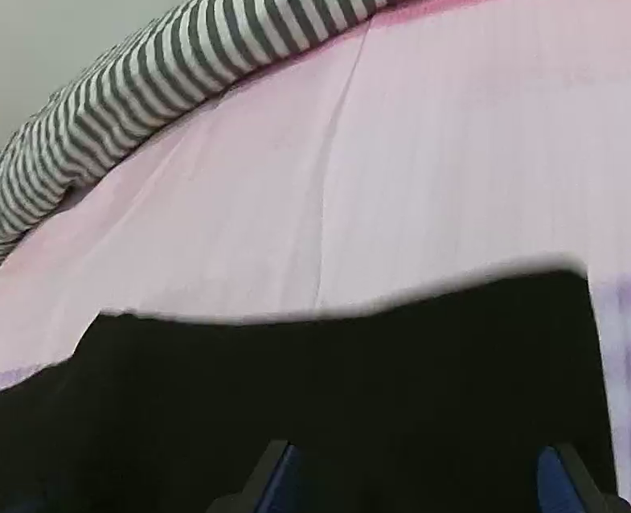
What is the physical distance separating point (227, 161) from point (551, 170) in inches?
9.10

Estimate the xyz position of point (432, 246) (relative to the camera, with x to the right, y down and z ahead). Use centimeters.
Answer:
(5.0, -0.5, 20.8)

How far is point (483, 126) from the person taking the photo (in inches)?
9.17

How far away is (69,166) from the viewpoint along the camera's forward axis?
46.2cm

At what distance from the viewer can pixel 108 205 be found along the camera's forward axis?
451mm

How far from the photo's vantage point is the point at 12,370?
1.358ft

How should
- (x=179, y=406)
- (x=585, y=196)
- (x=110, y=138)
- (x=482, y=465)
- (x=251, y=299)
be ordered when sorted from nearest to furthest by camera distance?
(x=482, y=465), (x=585, y=196), (x=179, y=406), (x=251, y=299), (x=110, y=138)

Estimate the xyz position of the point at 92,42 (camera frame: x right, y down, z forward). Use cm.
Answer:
(-29.6, -27.7, 55.0)

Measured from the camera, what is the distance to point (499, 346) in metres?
0.145

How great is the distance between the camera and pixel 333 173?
275 mm

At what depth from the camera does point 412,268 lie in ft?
0.681

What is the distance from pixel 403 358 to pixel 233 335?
8.2cm

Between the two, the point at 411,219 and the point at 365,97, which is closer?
the point at 411,219

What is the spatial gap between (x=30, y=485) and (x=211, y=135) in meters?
0.288

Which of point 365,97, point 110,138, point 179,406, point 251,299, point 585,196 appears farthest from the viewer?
point 110,138

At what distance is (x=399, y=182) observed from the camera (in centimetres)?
24.2

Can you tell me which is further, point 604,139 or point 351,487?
point 604,139

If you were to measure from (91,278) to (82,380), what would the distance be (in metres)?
0.165

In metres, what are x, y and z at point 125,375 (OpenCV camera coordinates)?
(-0.097, 0.055, 0.230)

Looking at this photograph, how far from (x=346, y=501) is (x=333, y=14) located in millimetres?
349

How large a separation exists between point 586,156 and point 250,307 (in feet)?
0.578

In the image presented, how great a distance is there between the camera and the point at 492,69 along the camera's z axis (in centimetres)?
25.6

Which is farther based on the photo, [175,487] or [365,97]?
[365,97]
